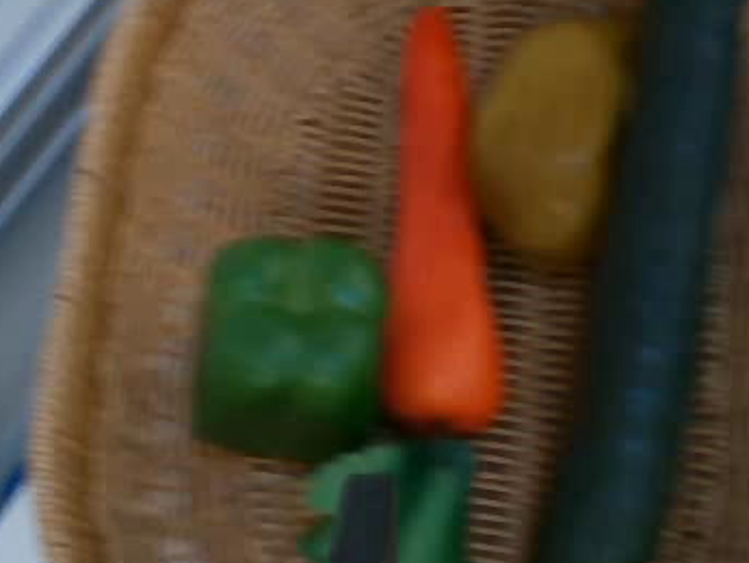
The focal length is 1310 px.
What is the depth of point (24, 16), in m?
0.56
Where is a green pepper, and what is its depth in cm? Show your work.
Pixel: (288, 369)
Edges: (284, 454), (297, 240)
Apparent span = √((297 − 284)² + (454 − 240)²) = 214 px
Actual span ≈ 7.1 cm
Depth = focal length × actual span / apparent span = 1310 × 7.1 / 214 = 43.5 cm
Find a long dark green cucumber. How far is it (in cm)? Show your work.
Pixel: (620, 466)
Edges: (607, 218), (711, 238)
Apparent span = √((711 − 607)² + (238 − 218)²) = 106 px
Actual span ≈ 3.4 cm
Depth = focal length × actual span / apparent span = 1310 × 3.4 / 106 = 42.0 cm
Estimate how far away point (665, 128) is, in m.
0.42
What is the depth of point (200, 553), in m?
0.43
